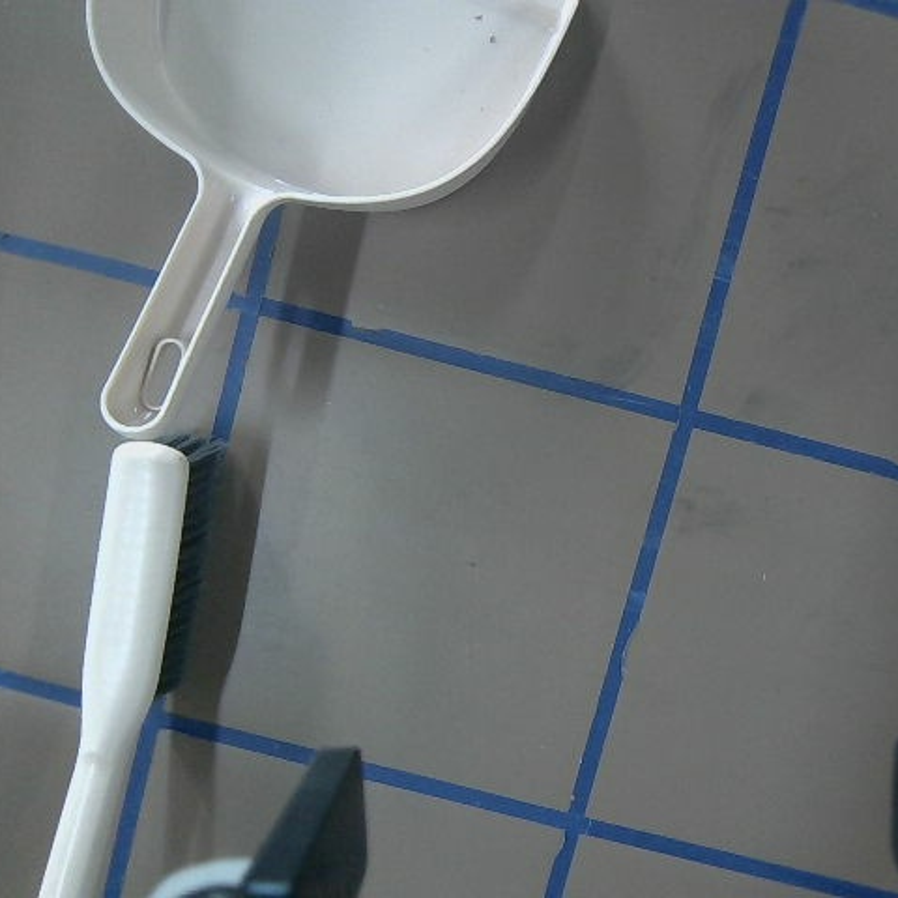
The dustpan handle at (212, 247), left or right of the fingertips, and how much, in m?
Left 0.176 m
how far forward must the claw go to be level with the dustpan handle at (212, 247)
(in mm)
~257 mm
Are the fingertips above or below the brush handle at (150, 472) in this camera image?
Below
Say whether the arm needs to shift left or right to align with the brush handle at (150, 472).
Left
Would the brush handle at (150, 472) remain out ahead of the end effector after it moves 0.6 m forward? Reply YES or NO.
NO
